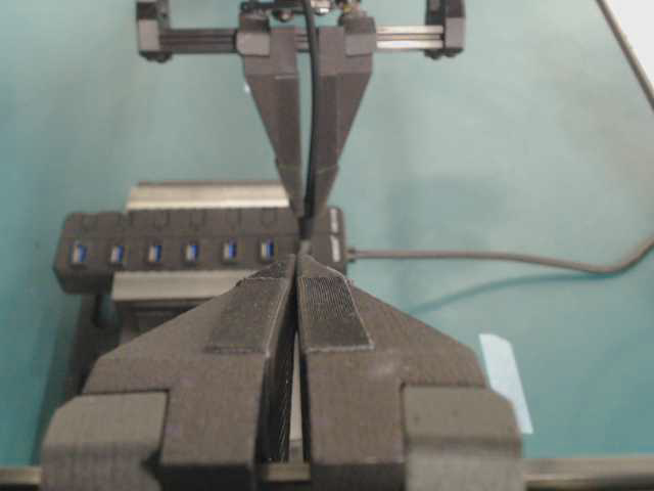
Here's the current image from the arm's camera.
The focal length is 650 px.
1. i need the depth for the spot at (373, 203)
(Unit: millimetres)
451 mm
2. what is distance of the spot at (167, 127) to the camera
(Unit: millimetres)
492 mm
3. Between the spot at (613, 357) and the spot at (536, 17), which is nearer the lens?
the spot at (613, 357)
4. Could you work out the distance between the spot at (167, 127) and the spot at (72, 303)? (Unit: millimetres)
161 mm
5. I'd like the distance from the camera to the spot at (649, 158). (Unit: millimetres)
486 mm
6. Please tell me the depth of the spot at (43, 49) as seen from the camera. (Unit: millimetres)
545 mm
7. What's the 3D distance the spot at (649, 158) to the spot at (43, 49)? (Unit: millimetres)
494 mm
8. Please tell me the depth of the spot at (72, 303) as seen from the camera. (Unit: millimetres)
396 mm
